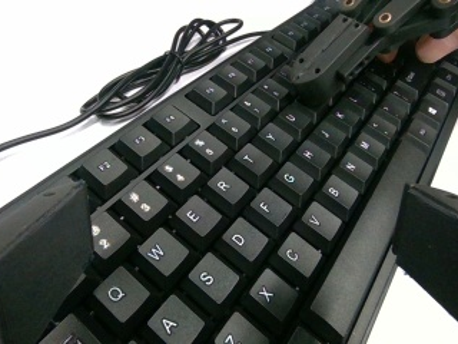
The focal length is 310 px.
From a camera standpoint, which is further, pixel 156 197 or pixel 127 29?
pixel 127 29

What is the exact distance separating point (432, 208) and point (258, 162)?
2.90 inches

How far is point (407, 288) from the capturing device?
0.138m

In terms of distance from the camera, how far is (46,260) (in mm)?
65

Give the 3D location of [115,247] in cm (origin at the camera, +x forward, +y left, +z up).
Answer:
(10.5, 3.9, -2.6)

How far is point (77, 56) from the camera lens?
0.190 metres

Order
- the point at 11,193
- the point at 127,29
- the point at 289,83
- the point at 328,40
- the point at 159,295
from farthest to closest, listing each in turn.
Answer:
1. the point at 127,29
2. the point at 289,83
3. the point at 328,40
4. the point at 11,193
5. the point at 159,295

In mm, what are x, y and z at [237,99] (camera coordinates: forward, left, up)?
(165, -4, 38)

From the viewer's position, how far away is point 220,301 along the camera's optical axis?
0.102m

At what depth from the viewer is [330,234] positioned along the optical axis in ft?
0.415

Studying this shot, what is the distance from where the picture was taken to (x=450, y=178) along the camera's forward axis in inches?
7.23

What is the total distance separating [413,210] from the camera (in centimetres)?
8.0

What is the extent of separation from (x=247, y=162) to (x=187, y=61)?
92mm

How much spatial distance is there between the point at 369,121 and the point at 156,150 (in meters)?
0.117

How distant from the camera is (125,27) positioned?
0.218m

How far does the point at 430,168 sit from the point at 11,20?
271 mm

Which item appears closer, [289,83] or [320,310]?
[320,310]

